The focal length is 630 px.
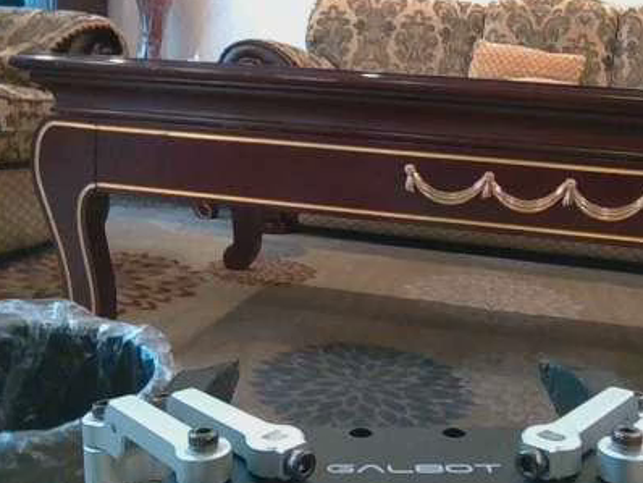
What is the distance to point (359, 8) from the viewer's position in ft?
8.817

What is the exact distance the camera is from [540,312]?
60.91 inches

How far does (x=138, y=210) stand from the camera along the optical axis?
2486 millimetres

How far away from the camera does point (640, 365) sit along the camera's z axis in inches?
48.18

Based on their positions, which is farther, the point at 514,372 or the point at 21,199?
the point at 21,199

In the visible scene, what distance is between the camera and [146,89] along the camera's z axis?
972 mm

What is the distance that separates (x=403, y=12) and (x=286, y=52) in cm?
71.4

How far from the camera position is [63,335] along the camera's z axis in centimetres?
56.8

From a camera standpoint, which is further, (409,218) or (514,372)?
(514,372)

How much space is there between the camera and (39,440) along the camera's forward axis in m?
0.382

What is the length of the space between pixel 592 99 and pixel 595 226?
0.179m

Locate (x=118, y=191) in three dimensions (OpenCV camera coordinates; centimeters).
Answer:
(-32.3, -8.1, 103.1)

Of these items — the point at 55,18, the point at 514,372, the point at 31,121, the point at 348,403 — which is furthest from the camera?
the point at 55,18

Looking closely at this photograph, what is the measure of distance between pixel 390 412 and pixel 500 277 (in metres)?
0.967

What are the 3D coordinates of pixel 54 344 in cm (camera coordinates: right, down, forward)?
(-23.3, 9.0, 56.8)

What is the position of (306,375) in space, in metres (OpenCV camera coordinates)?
(-0.026, 0.234, 1.116)

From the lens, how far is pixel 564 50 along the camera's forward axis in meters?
2.483

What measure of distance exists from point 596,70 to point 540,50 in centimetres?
24.0

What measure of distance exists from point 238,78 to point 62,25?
1.078 metres

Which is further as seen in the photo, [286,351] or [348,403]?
[286,351]

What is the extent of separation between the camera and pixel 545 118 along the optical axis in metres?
0.832

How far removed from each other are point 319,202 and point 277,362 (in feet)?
1.184

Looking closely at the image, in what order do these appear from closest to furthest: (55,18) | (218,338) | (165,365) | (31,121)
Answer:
(165,365) → (218,338) → (31,121) → (55,18)
